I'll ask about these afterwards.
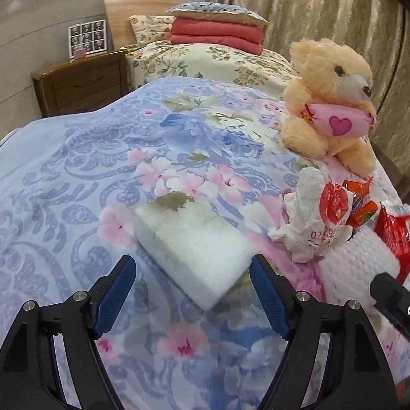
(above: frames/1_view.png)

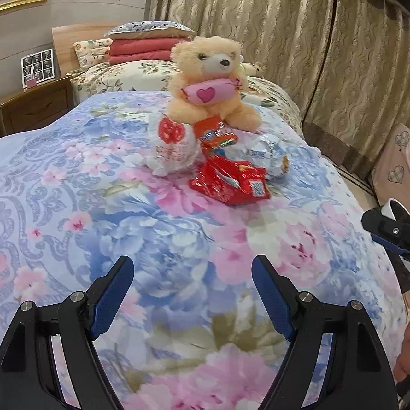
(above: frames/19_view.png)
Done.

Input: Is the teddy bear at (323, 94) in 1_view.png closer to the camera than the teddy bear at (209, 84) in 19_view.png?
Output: yep
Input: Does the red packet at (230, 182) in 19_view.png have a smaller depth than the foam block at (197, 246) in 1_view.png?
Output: nope
